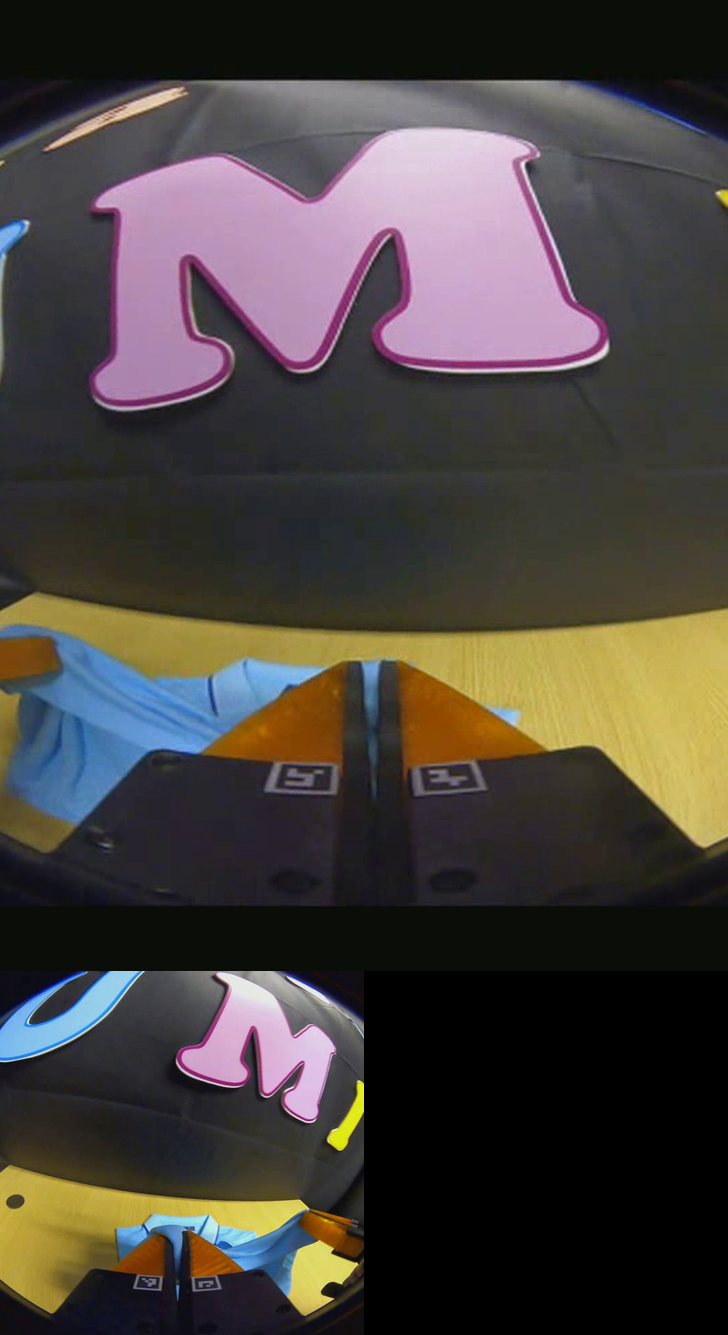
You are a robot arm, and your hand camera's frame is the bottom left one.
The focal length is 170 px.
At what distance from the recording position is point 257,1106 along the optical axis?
260 millimetres

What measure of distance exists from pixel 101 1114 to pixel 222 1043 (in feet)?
0.710

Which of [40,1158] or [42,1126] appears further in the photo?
[40,1158]

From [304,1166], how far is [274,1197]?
0.165 meters

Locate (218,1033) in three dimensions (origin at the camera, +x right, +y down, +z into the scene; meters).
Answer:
(0.051, -0.194, 0.177)

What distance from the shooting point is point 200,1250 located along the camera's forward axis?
98mm

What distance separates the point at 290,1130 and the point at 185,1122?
23.1cm

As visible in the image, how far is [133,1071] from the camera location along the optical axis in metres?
0.199

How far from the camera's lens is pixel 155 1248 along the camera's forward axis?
0.327 feet

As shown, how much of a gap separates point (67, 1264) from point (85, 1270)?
37mm

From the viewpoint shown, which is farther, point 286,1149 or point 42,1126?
point 286,1149

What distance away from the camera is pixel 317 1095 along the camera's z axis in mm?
261

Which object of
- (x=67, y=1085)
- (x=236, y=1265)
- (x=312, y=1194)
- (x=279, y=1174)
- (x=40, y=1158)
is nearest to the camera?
(x=236, y=1265)

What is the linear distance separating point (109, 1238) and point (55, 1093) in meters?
0.306

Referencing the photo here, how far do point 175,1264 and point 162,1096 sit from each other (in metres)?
0.228

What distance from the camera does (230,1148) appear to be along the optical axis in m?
0.316

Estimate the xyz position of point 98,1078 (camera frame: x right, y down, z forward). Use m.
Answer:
(-0.117, -0.121, 0.194)

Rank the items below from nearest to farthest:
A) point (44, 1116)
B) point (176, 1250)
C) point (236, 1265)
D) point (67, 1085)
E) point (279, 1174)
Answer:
point (236, 1265), point (176, 1250), point (67, 1085), point (44, 1116), point (279, 1174)

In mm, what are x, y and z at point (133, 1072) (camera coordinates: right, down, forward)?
(-66, -126, 200)

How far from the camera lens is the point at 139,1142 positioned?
0.931ft

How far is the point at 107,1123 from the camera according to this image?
0.249 m

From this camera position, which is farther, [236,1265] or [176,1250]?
[176,1250]

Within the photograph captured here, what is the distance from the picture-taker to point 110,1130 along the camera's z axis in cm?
25.9
